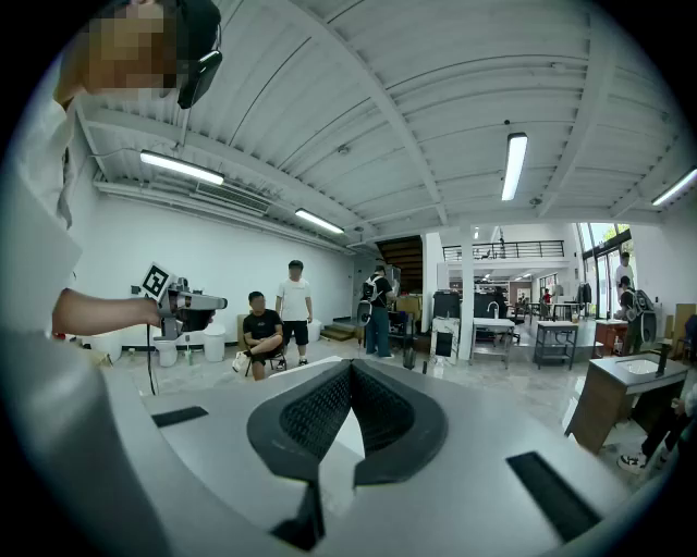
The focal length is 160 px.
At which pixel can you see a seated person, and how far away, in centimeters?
(261, 335), 179.2 centimeters

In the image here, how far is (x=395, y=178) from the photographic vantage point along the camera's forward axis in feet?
6.841

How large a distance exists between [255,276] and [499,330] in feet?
15.504

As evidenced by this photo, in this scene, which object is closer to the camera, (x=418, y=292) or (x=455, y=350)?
(x=455, y=350)

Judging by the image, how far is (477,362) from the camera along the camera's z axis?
2.313m

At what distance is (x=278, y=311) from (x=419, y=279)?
3.743m

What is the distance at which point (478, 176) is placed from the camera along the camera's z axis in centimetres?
170.2

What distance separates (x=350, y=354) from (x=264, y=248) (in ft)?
9.317

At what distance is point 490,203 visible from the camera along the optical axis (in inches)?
87.81

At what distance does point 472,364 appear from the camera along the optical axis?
7.452 feet

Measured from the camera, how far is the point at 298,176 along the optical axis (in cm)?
211.9

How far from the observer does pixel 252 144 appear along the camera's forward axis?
1.413 m

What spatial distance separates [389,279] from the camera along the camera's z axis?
3851 millimetres

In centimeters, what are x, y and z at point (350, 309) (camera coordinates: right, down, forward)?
(-9.0, 99.2, 544.1)

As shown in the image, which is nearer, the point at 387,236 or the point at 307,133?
the point at 307,133

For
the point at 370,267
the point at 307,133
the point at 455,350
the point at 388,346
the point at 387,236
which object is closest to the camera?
the point at 307,133

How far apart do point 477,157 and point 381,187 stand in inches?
54.95

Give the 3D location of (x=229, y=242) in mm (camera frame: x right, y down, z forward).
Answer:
(-2388, -737, 2689)
